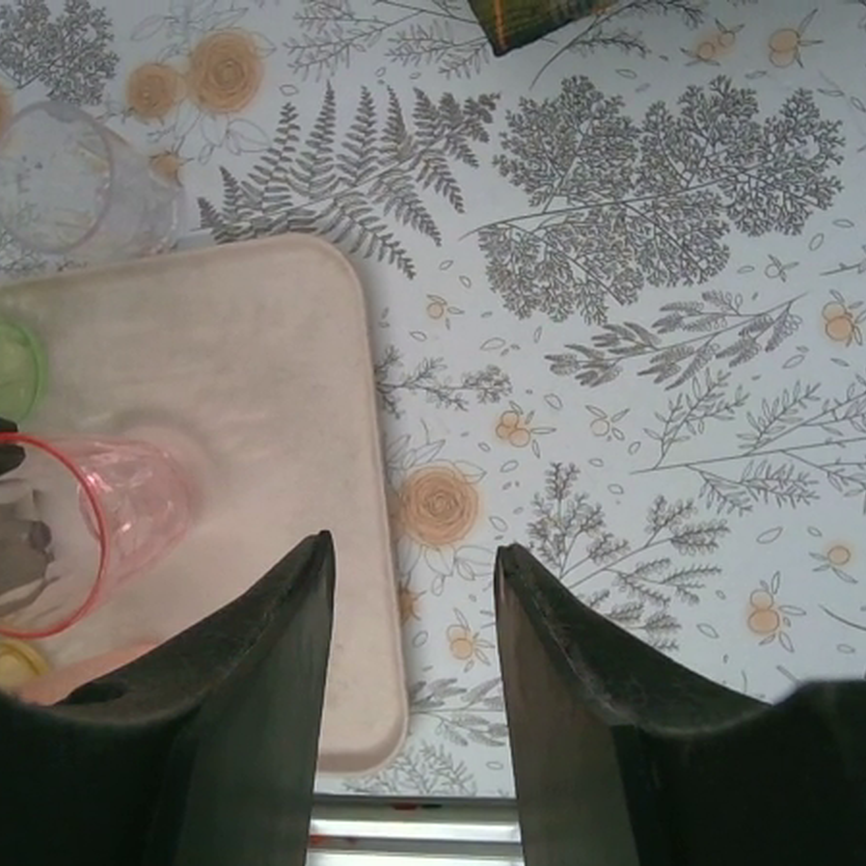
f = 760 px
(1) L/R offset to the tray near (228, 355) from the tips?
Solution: 0.097 m left
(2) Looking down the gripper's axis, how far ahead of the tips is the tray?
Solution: 0.205 m
